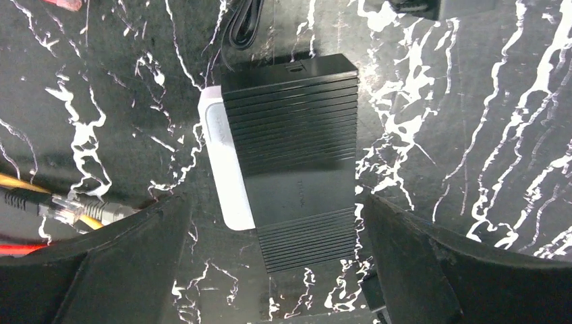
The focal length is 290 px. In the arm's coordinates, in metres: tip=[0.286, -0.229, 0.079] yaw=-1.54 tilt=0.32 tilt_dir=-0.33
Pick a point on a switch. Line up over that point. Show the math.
Switch: at (297, 162)
Spot straight below the gripper: (272, 179)
Error right in the picture ≈ 0.014 m
Error up in the picture ≈ 0.010 m
Picture right, in the arm's axes = (cos(yaw), sin(yaw)) = (cos(-1.54), sin(-1.54)) = (0.031, -1.000)
Picture up, in the arm's axes = (-sin(yaw), cos(yaw)) = (1.000, 0.031)
Move = error right × picture right + error up × picture up = 0.014 × (0.031, -1.000) + 0.010 × (1.000, 0.031) = (0.010, -0.014) m
Target = tip + move = (0.286, -0.229) + (0.010, -0.014) = (0.296, -0.243) m
Distance to move = √(0.010² + (-0.014)²) = 0.017 m
Lined up already (within 0.02 m)? 0.017 < 0.02, so yes
